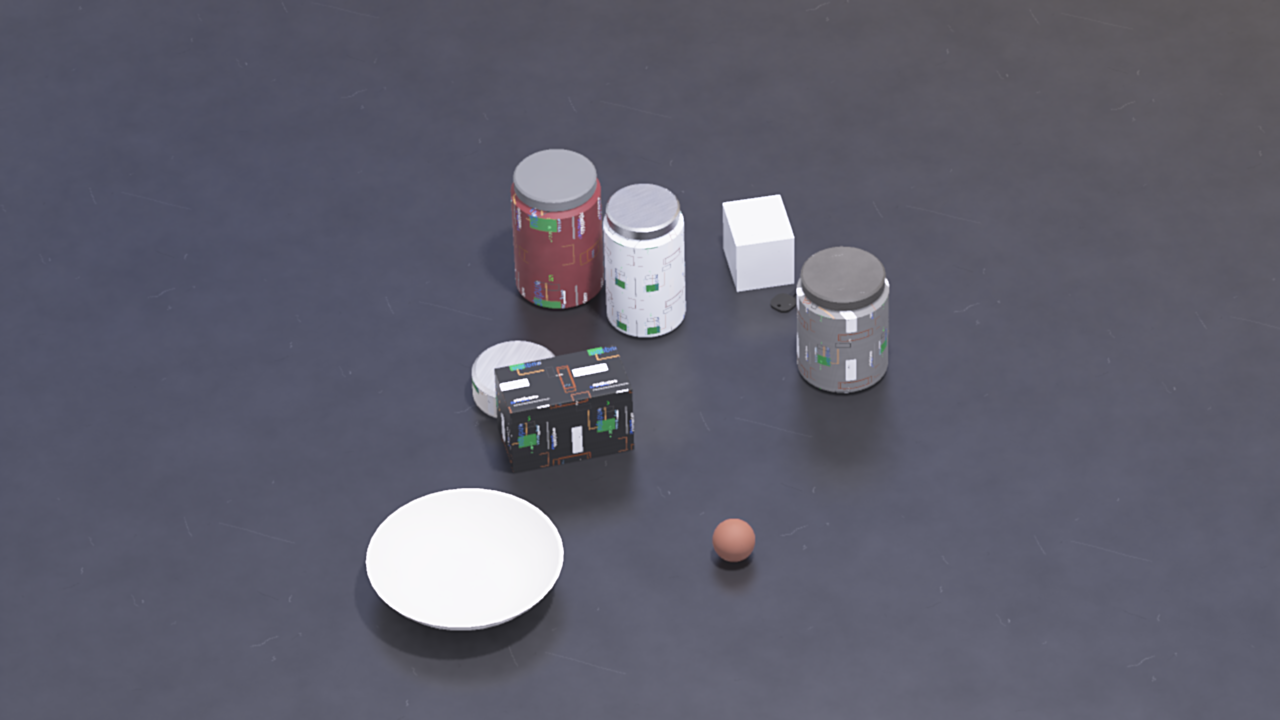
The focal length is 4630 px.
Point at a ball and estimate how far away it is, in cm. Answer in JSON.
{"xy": [733, 540], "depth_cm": 429.1}
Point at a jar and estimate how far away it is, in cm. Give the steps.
Location: (557, 229)
Opposite edges: (553, 149), (561, 307)
Size in pixels = √((561 − 553)² + (307 − 149)²) = 158 px
True size ≈ 15.8 cm
Depth = focal length × true size / size in pixels = 4630 × 15.8 / 158 = 463.0 cm
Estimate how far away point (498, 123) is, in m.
4.81
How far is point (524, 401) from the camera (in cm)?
437.2
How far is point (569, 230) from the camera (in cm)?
451.6
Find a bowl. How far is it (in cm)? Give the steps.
Location: (464, 559)
Opposite edges: (367, 559), (561, 559)
Size in pixels = 561 − 367 = 194 px
True size ≈ 18.0 cm
Depth = focal length × true size / size in pixels = 4630 × 18.0 / 194 = 429.6 cm
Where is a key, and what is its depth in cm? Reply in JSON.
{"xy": [784, 302], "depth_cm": 458.2}
